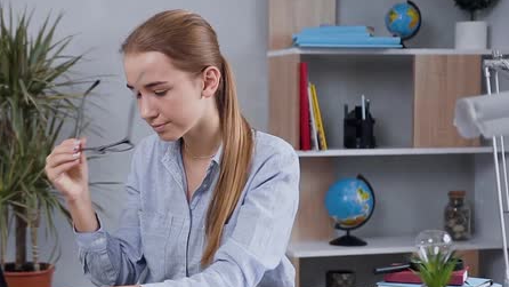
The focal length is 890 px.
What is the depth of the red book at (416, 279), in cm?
173.7
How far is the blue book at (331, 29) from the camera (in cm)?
353.7
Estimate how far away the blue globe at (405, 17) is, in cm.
379.7
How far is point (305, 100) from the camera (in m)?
3.549
